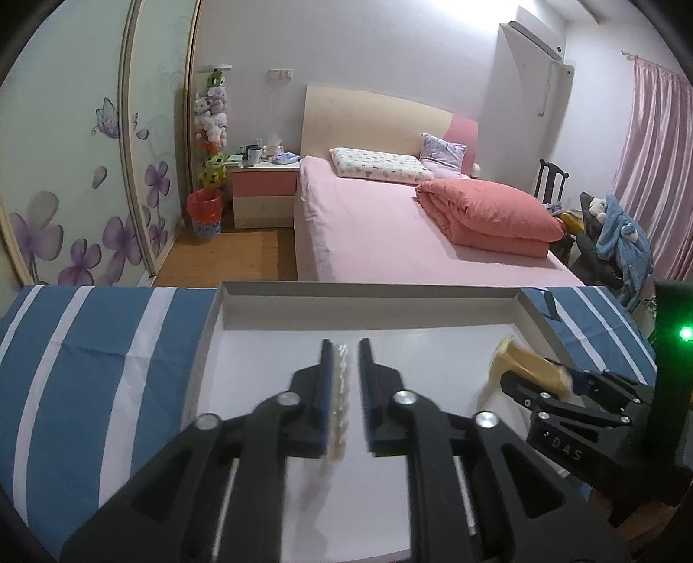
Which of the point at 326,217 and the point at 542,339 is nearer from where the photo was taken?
the point at 542,339

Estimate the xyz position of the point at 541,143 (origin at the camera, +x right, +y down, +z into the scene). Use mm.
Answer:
(2152, -1533, 2026)

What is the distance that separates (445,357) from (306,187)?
1358mm

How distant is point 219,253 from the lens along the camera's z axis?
1.53 metres

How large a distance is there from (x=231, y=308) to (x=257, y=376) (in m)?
0.07

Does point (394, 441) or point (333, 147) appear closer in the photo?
point (394, 441)

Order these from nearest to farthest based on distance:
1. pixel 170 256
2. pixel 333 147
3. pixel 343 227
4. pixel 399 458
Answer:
pixel 399 458 → pixel 343 227 → pixel 170 256 → pixel 333 147

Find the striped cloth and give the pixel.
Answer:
[95, 355]

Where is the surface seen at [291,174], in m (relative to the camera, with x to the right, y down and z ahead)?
(-0.348, -0.701, 1.602)

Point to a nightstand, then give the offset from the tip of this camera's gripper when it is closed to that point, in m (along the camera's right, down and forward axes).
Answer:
(264, 195), offset (-0.539, -0.617, 1.529)

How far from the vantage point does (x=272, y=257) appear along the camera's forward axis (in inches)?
61.67

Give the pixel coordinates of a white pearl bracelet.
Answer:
[340, 403]

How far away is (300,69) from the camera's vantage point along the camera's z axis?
143.0 cm

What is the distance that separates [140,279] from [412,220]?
145.5cm

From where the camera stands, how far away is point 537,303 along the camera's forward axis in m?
0.31

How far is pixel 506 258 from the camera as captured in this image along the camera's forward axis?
109.1cm

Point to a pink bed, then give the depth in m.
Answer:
(390,225), 1.129 m

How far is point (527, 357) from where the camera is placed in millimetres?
174

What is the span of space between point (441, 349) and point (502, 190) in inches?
48.72

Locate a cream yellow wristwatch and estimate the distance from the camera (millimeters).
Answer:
[526, 364], 171 millimeters

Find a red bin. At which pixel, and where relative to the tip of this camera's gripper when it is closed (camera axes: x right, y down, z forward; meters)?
(205, 212), offset (-0.907, -0.485, 1.378)

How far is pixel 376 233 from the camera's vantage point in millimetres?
1052

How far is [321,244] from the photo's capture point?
0.96 meters
